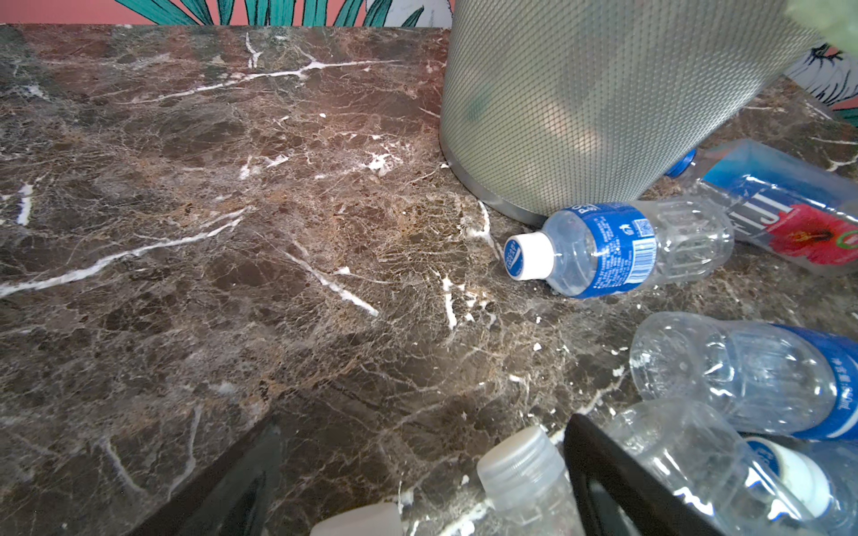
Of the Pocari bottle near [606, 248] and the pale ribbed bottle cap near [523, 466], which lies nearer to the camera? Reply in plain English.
Pretty sure it's the pale ribbed bottle cap.
